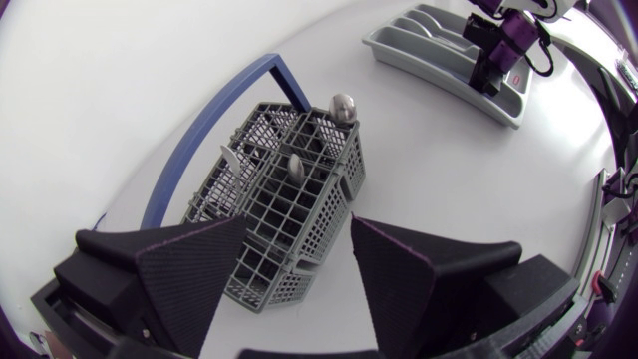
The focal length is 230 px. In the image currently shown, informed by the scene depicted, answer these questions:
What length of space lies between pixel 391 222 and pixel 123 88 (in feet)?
2.136

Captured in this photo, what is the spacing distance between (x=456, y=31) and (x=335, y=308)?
0.673 m

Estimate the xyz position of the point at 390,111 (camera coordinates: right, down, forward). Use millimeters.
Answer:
(143, -91, 376)

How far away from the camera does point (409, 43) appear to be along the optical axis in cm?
41.4

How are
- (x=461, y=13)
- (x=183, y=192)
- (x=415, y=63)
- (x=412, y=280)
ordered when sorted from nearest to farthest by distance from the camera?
(x=412, y=280), (x=415, y=63), (x=183, y=192), (x=461, y=13)

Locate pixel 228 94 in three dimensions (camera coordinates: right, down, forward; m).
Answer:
(-0.063, -0.053, 0.162)

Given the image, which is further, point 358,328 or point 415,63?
point 415,63

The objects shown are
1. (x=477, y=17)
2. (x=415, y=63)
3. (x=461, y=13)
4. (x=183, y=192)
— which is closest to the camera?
(x=477, y=17)

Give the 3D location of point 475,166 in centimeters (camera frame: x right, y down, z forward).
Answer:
(25.3, 0.5, 27.9)

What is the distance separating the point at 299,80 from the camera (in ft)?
1.620

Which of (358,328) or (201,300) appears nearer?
(201,300)

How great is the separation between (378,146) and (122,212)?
688mm

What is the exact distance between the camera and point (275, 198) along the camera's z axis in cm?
21.7

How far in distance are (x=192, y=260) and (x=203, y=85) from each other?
614 mm

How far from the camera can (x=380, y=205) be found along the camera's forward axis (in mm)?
300

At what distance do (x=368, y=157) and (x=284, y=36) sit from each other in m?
0.510

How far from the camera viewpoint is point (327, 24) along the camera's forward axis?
61.4 cm

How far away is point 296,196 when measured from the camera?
0.685 feet

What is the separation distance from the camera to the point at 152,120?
510mm

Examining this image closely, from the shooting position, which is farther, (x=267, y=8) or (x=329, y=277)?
(x=267, y=8)

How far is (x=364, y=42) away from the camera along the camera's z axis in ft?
1.379

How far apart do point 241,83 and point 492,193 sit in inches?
13.83

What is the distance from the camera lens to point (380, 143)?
0.351 meters
